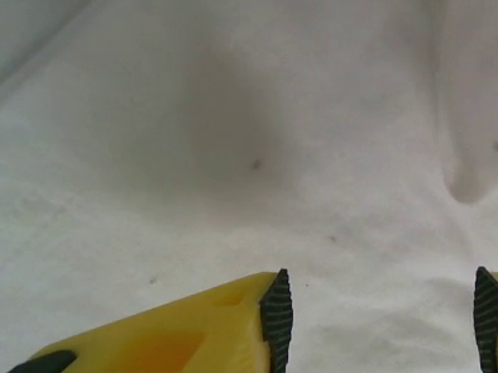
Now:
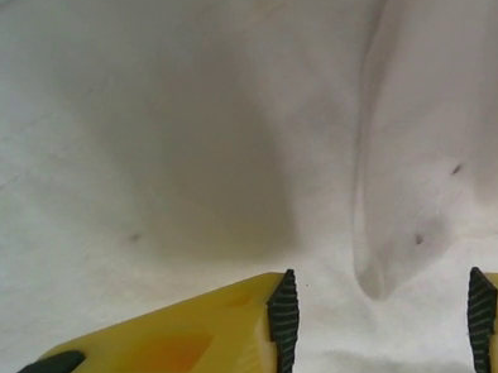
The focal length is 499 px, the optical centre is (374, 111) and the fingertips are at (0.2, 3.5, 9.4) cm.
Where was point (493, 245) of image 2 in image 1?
out of view
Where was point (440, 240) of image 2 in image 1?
out of view
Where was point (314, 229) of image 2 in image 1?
[403, 149]
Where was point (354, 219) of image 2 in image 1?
[438, 134]
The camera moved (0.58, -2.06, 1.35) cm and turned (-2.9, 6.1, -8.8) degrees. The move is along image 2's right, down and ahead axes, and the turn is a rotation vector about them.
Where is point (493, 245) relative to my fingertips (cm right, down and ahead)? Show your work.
Same point in image 1: out of view, so can't triangulate
Depth ≈ 12.2 cm
Right of the camera = (x − centre x) × depth ÷ focal length = (493 − 374) × 12.2 ÷ 499 = 2.9 cm
Down from the camera = (y − centre y) × depth ÷ focal length = (245 − 111) × 12.2 ÷ 499 = 3.3 cm
Offset = (right, down, depth) − fingertips = (2.9, 3.3, 12.2) − (0.2, 3.5, 9.4) = (2.7, -0.2, 2.8) cm
Between the fingers? no
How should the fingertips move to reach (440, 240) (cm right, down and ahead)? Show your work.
Same point in image 1: out of view, so can't triangulate
Depth ≈ 11.5 cm
Right of the camera = (x − centre x) × depth ÷ focal length = (440 − 374) × 11.5 ÷ 499 = 1.5 cm
Down from the camera = (y − centre y) × depth ÷ focal length = (240 − 111) × 11.5 ÷ 499 = 3.0 cm
Offset = (right, down, depth) − fingertips = (1.5, 3.0, 11.5) − (0.2, 3.5, 9.4) = (1.3, -0.5, 2.1) cm
Between the fingers? no
